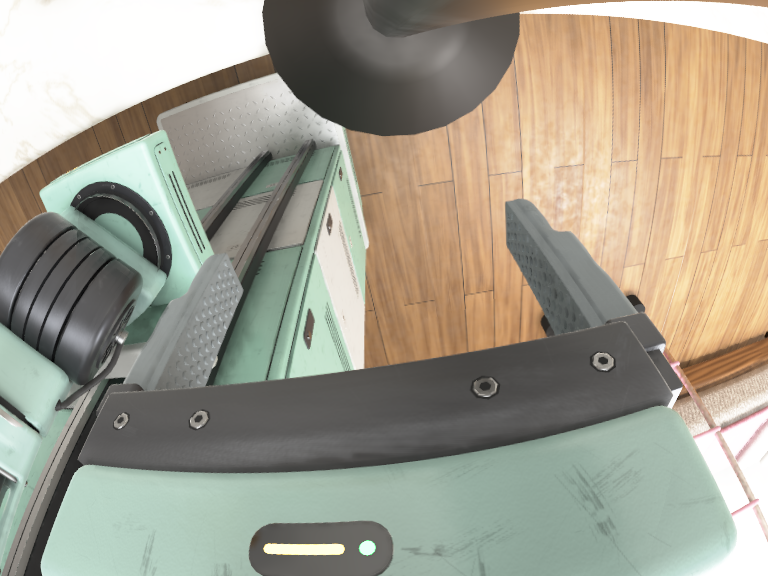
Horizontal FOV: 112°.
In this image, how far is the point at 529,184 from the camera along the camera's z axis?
136.5 centimetres

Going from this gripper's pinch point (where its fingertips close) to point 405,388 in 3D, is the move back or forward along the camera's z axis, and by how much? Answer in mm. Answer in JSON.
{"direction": "back", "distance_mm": 89}

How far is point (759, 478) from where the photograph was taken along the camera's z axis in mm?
1878

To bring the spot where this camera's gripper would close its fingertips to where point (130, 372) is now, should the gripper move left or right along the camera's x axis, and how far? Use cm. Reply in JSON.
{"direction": "left", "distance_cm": 6.7}

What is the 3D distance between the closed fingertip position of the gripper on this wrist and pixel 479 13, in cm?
9.9

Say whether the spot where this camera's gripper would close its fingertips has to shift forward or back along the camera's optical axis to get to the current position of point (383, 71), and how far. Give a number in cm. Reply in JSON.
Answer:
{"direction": "forward", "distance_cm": 16.1}

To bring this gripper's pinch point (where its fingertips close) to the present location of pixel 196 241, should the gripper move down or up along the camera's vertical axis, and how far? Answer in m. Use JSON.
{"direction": "up", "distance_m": 0.033}

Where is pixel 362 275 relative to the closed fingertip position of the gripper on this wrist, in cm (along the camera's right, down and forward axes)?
(-5.3, -1.9, 94.1)

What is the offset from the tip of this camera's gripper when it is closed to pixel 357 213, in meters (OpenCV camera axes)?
(-0.078, -0.225, 1.099)

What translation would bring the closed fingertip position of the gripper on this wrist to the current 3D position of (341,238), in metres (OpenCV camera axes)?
(-0.085, -0.092, 0.696)

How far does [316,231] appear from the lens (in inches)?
25.17

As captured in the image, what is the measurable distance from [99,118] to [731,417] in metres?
2.94

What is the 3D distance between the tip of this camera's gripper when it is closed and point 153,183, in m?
0.28

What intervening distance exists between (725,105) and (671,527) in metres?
1.98

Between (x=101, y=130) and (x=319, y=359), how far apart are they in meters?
1.38

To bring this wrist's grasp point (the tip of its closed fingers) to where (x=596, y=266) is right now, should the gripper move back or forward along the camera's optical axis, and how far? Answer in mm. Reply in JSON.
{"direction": "back", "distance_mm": 53}

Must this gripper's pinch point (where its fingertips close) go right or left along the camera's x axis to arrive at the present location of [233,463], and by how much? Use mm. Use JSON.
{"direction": "left", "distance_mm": 17}

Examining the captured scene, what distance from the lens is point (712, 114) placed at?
1143 millimetres

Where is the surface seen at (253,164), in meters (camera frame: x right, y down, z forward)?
(-0.349, -0.330, 0.974)

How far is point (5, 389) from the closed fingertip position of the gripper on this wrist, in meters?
0.29
